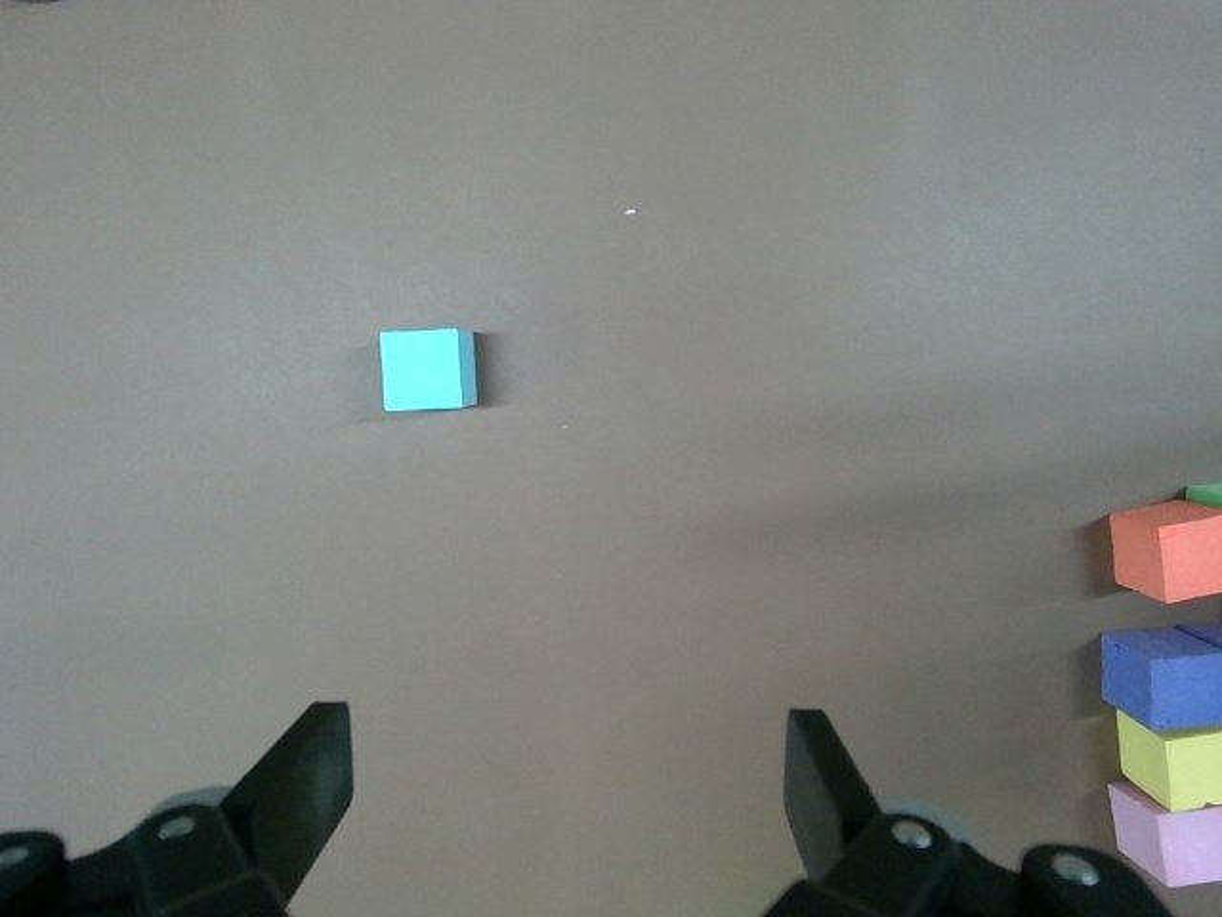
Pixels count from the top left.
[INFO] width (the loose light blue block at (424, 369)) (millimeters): 71
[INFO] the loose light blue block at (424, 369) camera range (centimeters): 55.0
